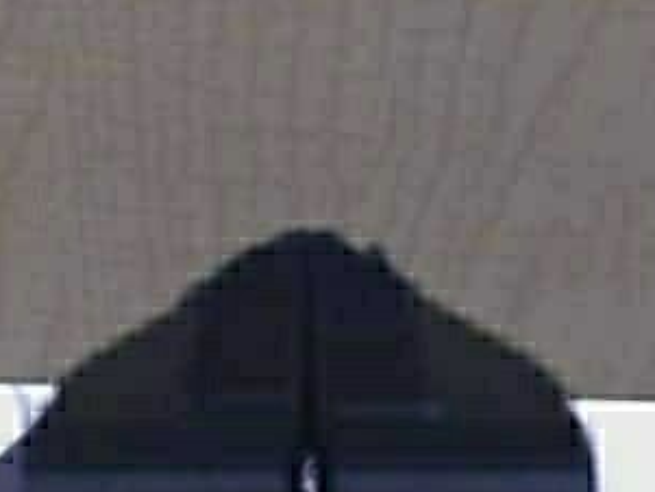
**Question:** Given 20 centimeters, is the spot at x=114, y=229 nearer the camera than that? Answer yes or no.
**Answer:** No

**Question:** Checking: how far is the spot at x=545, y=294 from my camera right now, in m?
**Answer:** 0.373 meters

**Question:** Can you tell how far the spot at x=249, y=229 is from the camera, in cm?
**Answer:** 35.2 centimeters

